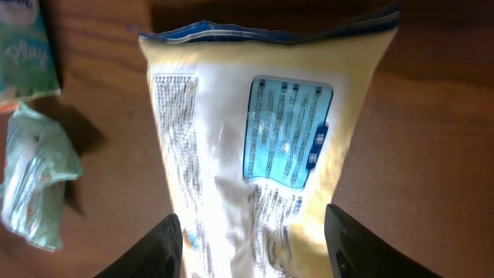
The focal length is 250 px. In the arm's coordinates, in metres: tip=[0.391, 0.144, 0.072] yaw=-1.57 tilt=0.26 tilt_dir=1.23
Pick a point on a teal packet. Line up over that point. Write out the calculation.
Teal packet: pixel (42, 158)
Where the gripper would land: (274, 151)
Offset right in the image ≈ -0.160 m
Offset up in the image ≈ -0.010 m
Image right, in the arm's axes = (cos(yaw), sin(yaw)) = (cos(-1.57), sin(-1.57)) = (0.001, -1.000)
Image up, in the arm's axes = (-sin(yaw), cos(yaw)) = (1.000, 0.001)
Move = offset right · image right + offset up · image up = -0.160 · (0.001, -1.000) + (-0.010) · (1.000, 0.001) = (-0.010, 0.160) m
Goal = tip + move = (0.391, 0.144) + (-0.010, 0.160) = (0.381, 0.304) m
Distance to move = √((-0.010)² + 0.160²) = 0.160 m
Lined up to begin with (within 0.02 m)? 0.160 ≥ 0.02, so no
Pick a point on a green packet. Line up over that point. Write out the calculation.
Green packet: pixel (28, 74)
Where the gripper would land: (274, 151)
Offset right in the image ≈ -0.161 m
Offset up in the image ≈ 0.048 m
Image right, in the arm's axes = (cos(yaw), sin(yaw)) = (cos(-1.57), sin(-1.57)) = (0.001, -1.000)
Image up, in the arm's axes = (-sin(yaw), cos(yaw)) = (1.000, 0.001)
Move = offset right · image right + offset up · image up = -0.161 · (0.001, -1.000) + 0.048 · (1.000, 0.001) = (0.048, 0.161) m
Goal = tip + move = (0.391, 0.144) + (0.048, 0.161) = (0.439, 0.305) m
Distance to move = √(0.048² + 0.161²) = 0.168 m
Lined up to begin with (within 0.02 m)? 0.168 ≥ 0.02, so no
